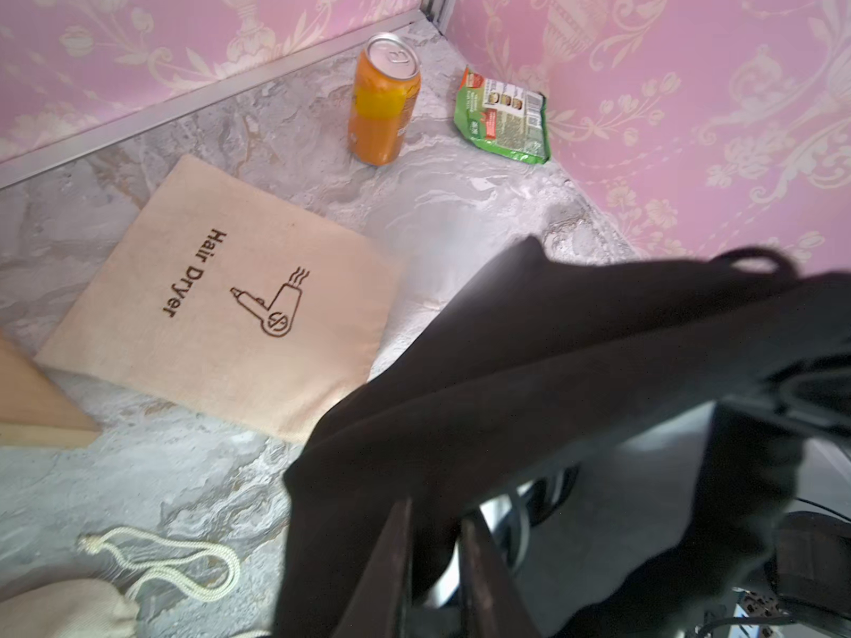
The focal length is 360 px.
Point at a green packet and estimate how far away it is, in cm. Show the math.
Pixel: (498, 111)
Endpoints: (456, 102), (547, 134)
Apparent span = √((547 − 456)² + (134 − 102)²) = 96 px
Actual span ≈ 13.9 cm
Depth = focal length × actual span / apparent span = 360 × 13.9 / 96 = 52.1 cm
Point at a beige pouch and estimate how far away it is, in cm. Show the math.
Pixel: (232, 309)
Endpoints: (184, 405), (279, 199)
Apparent span = √((279 − 184)² + (405 − 199)²) = 227 px
Actual span ≈ 20.4 cm
Depth = focal length × actual span / apparent span = 360 × 20.4 / 227 = 32.4 cm
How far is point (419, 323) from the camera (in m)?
0.393
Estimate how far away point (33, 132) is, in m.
0.324
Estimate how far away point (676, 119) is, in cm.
48.0
